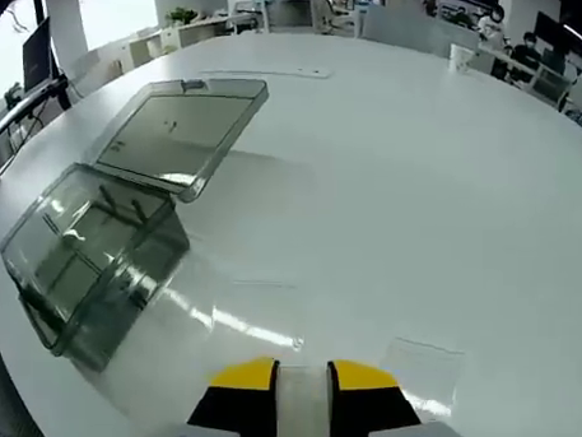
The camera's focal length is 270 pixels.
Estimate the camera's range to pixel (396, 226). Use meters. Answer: 0.188 m
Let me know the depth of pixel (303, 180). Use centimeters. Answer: 22.6 cm
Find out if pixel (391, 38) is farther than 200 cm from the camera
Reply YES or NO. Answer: NO
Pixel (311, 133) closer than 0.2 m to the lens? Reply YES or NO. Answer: NO
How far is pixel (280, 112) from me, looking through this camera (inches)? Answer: 12.9 in
